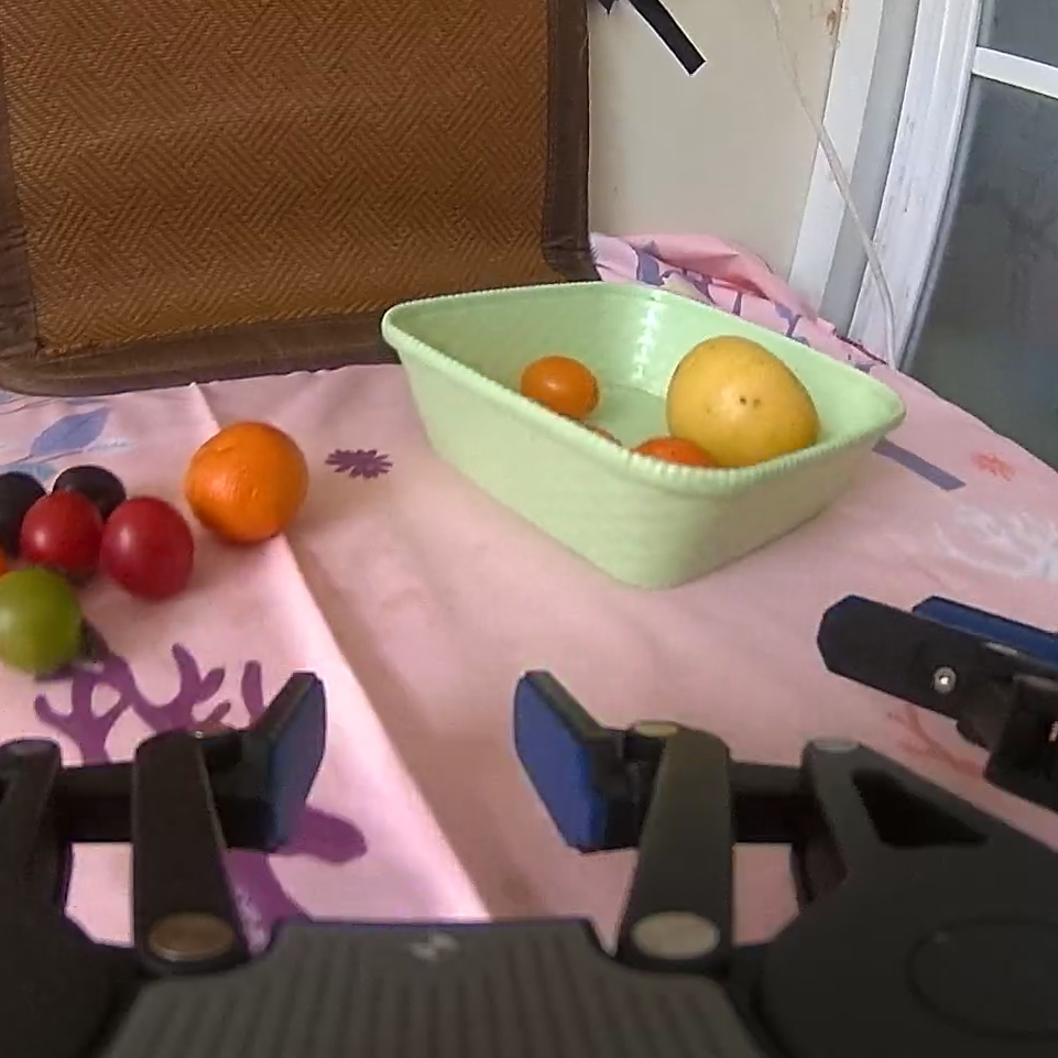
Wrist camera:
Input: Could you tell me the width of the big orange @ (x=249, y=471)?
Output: 0.038 metres
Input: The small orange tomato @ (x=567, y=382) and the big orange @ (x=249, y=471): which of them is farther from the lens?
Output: The small orange tomato
